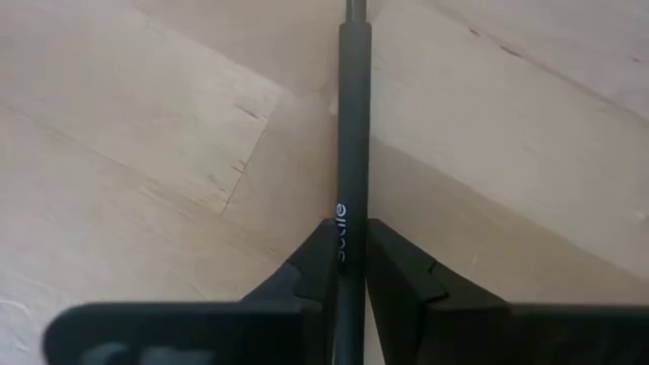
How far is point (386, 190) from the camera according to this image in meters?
0.104

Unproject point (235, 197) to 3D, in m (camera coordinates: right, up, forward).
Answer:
(-0.028, -0.005, 0.105)

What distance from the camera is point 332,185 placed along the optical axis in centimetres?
10.2

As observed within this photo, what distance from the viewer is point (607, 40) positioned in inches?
4.01

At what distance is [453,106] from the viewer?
0.338ft

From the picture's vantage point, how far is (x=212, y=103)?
0.103 meters

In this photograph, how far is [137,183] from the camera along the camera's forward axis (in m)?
0.104

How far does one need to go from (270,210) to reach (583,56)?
110mm

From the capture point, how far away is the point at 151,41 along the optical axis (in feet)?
0.334

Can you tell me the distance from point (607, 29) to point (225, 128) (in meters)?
0.123

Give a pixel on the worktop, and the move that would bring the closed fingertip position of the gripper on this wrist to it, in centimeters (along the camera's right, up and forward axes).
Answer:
(123,133), offset (-7.4, 3.4, -0.6)

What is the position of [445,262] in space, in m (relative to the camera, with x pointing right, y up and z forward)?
(0.039, -0.026, 0.106)

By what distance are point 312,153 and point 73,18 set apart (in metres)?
0.085

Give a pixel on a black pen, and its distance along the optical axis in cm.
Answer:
(352,143), 9.7 cm

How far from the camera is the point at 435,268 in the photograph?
2.83 inches

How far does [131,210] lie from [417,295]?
0.298 feet
